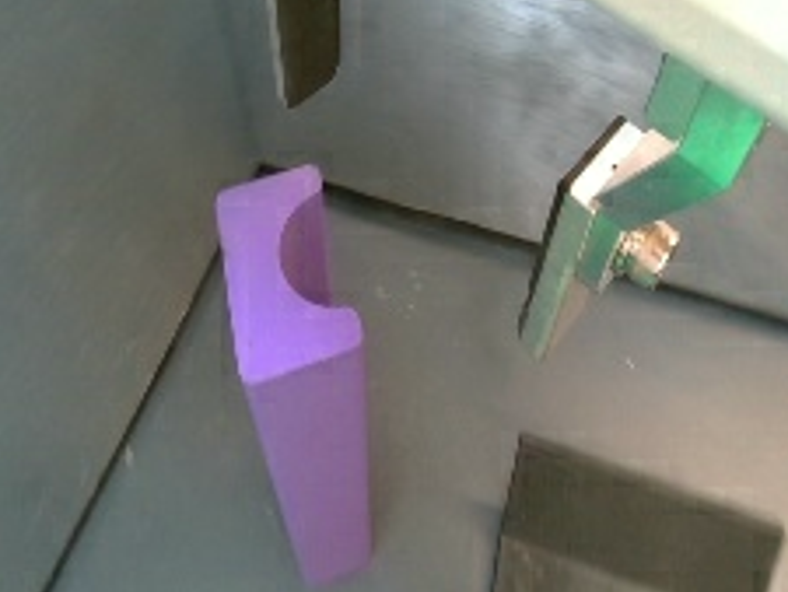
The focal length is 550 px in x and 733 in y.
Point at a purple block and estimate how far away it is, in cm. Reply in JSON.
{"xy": [299, 359], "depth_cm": 15.3}
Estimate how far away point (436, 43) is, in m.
0.361
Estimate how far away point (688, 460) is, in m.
0.298
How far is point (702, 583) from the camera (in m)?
0.254
